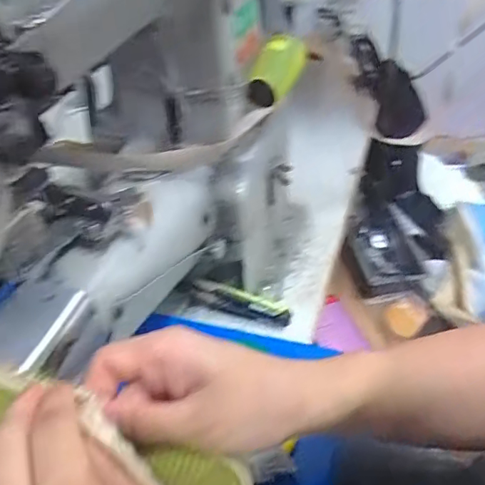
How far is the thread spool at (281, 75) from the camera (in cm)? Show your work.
Endpoints: (296, 37), (258, 106)
Physical size ~ 7.1 cm
Apparent size = sqrt((296 - 258)**2 + (106 - 37)**2) = 79 px
Focal length ~ 510 px
Depth = focal length * physical size / apparent size = 510 * 7.1 / 79 = 45.8 cm
